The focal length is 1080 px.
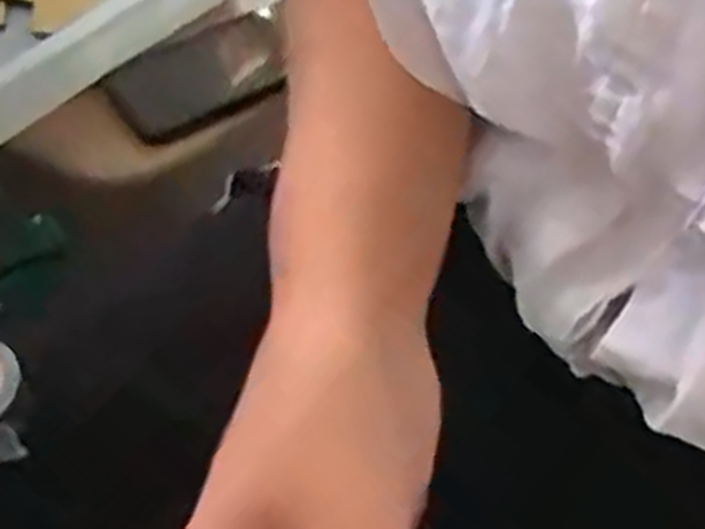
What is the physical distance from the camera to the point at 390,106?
13.60 inches

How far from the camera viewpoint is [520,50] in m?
0.273

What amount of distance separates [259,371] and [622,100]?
4.55 inches

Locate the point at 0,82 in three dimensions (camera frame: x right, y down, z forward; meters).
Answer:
(-0.206, -0.107, 0.608)

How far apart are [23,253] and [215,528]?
2.902 feet

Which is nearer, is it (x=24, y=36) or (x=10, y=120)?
(x=10, y=120)

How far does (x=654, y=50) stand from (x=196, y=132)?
47.7cm

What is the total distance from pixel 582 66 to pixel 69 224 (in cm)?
91.7

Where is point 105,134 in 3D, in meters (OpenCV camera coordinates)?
(-0.253, -0.133, 1.078)

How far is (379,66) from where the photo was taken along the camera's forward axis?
1.127ft

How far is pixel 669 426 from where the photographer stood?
33.6 cm

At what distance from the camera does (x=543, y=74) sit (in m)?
0.278

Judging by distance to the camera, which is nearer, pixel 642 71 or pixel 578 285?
pixel 642 71

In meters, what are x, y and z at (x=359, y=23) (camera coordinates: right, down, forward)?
(0.002, -0.077, 0.344)

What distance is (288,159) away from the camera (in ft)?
1.122

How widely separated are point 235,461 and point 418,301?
7.7cm

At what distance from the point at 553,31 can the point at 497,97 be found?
0.032 m

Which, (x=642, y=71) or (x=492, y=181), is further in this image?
(x=492, y=181)

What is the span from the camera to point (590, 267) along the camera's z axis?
35.0 cm

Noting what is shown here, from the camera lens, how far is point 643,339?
34.1cm

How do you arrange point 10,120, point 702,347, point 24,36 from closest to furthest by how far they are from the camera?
point 702,347, point 10,120, point 24,36

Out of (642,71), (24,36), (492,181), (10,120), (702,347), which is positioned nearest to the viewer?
(642,71)

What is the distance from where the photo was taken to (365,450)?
0.284 meters
